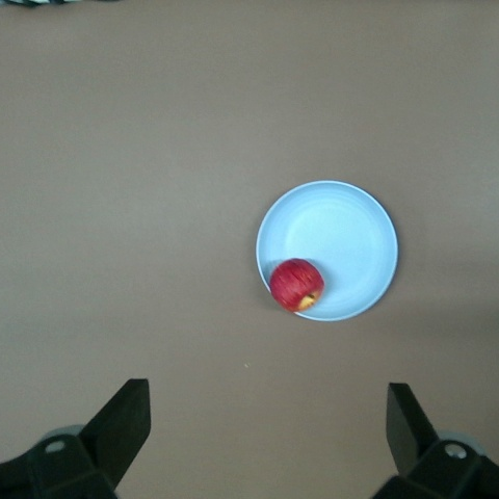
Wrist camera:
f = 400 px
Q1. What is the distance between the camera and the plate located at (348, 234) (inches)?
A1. 23.1 inches.

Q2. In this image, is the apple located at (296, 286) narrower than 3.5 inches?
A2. Yes.

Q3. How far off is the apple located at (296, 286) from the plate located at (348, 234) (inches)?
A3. 4.6 inches.

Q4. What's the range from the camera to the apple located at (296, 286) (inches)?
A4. 21.0 inches.

